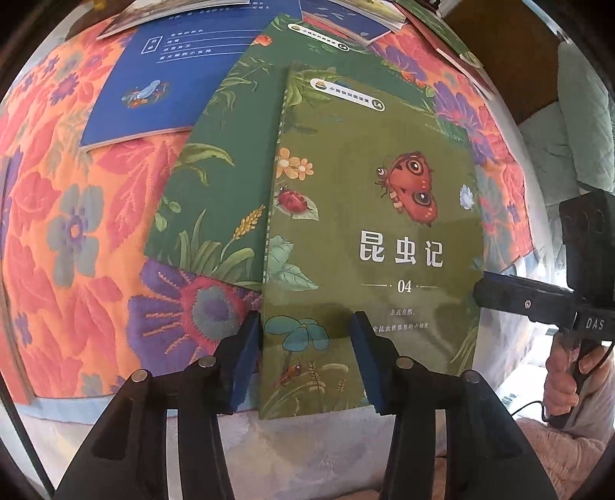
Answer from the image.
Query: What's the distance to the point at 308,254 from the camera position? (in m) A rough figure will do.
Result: 0.12
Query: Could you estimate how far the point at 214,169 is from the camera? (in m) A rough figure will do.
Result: 0.11
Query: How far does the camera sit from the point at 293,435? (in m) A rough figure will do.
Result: 0.11
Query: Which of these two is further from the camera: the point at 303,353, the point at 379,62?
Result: point at 379,62
